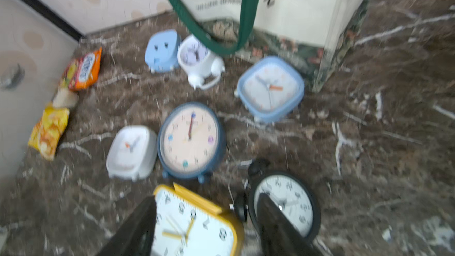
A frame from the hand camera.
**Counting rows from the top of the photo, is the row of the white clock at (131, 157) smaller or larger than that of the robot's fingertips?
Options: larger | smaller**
smaller

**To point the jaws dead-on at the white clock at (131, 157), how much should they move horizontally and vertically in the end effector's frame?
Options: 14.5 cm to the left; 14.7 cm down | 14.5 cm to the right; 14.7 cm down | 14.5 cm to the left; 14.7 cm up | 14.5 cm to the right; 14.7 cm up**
14.5 cm to the left; 14.7 cm down

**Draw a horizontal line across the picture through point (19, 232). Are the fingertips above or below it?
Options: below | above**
above

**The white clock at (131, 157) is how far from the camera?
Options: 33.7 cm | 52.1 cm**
33.7 cm

